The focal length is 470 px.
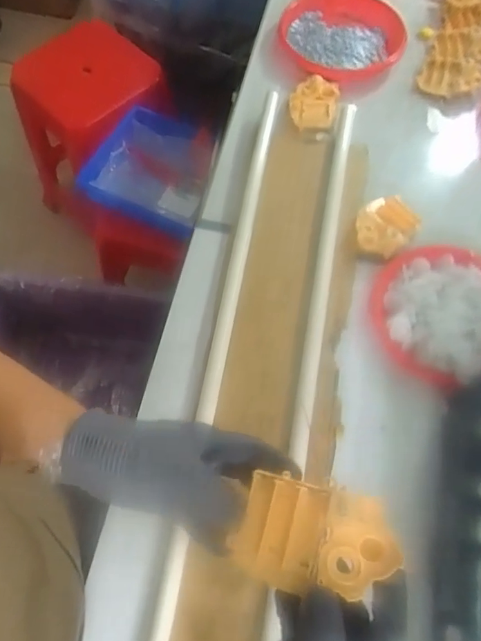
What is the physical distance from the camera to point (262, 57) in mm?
783

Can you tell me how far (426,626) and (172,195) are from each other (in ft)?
2.913

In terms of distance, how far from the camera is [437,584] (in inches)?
18.12

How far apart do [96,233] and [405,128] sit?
2.199 feet

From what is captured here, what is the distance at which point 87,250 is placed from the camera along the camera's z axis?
1694 millimetres

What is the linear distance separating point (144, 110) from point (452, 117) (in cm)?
66.1

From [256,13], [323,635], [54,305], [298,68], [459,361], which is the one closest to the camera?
[323,635]

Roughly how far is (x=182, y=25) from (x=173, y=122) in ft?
1.540

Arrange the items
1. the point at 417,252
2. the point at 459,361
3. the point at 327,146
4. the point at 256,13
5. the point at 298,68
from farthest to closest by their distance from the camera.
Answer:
the point at 256,13 > the point at 298,68 > the point at 327,146 > the point at 417,252 > the point at 459,361

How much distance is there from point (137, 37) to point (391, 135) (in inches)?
38.47

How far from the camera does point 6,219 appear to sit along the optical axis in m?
1.747

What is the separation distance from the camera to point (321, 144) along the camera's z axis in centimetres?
70.4

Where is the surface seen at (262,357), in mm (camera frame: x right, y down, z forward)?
(27, 47, 573)

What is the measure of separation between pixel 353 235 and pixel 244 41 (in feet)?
3.216

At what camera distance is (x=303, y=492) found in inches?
11.70

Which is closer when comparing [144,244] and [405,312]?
[405,312]

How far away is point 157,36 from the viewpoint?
54.89 inches

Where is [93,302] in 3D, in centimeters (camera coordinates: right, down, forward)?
(-31.3, -3.6, 98.8)

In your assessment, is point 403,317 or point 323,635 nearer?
point 323,635

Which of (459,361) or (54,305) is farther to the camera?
(54,305)

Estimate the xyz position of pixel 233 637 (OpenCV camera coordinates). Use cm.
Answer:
(-0.6, 30.7, 42.4)

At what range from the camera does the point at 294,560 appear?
11.35 inches

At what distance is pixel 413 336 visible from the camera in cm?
55.5
